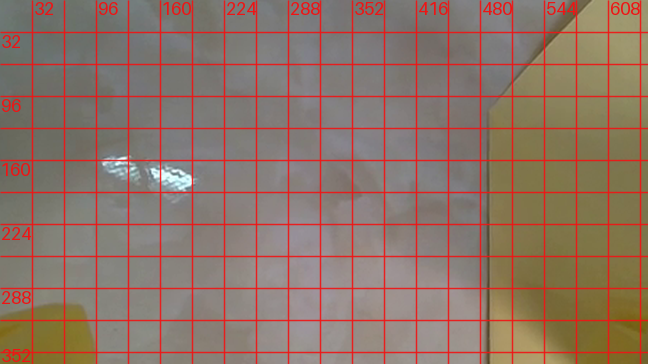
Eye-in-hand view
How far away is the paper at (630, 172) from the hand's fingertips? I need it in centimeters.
16.2 cm.

